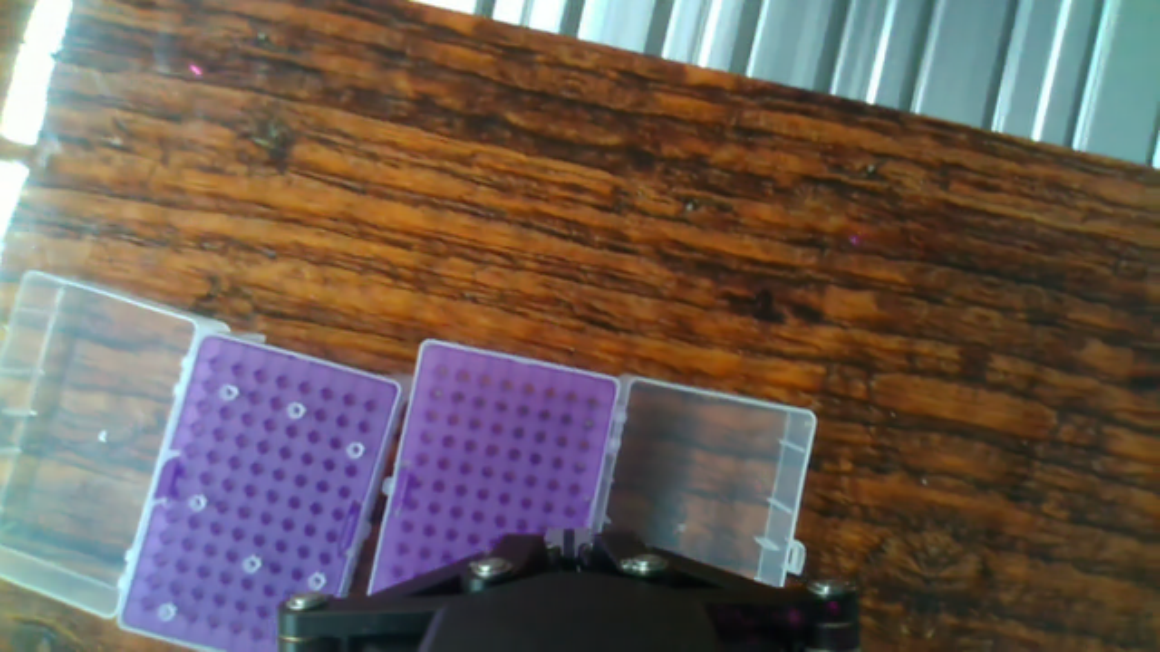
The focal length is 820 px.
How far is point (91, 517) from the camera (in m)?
0.37
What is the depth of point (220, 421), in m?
0.33
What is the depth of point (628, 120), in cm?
37.7
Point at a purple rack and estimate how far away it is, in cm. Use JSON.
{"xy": [510, 415], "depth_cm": 32.9}
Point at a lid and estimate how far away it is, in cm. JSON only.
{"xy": [98, 345], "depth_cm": 36.9}
